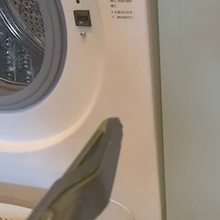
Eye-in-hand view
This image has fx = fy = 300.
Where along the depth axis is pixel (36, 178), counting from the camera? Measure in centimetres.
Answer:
It's about 62.3 cm away.
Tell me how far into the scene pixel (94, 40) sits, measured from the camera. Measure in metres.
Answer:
0.420 m or so.
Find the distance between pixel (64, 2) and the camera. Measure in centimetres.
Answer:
40.8 cm.
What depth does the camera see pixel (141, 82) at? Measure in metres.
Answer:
About 0.411 m from the camera.
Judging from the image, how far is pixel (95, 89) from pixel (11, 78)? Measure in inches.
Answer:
I get 7.7 in.
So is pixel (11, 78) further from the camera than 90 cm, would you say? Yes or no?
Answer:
No
